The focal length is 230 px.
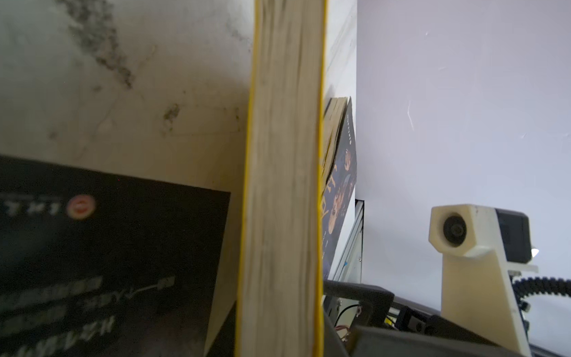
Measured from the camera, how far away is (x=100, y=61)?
0.074 meters

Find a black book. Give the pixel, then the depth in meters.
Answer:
(83, 261), 0.063 meters

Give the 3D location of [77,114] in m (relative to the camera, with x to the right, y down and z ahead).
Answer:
(-0.065, -0.019, 0.070)

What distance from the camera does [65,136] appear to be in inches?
2.68

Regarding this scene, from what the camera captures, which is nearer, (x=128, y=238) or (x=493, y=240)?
(x=128, y=238)

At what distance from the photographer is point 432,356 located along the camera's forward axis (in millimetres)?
91

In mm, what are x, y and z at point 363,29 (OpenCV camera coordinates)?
(127, -227, 379)

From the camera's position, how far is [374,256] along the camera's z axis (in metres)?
0.615

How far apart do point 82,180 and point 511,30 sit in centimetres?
47.6

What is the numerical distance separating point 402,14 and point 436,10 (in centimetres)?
4.4

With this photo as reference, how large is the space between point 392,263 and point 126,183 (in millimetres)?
655

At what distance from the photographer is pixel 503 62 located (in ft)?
1.093

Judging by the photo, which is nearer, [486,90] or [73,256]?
[73,256]

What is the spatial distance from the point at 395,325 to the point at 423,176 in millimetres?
349

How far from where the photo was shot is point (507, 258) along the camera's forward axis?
5.54 inches

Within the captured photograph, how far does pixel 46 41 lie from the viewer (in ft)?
0.206

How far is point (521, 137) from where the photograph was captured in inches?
14.32

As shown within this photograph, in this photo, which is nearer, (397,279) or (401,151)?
(401,151)
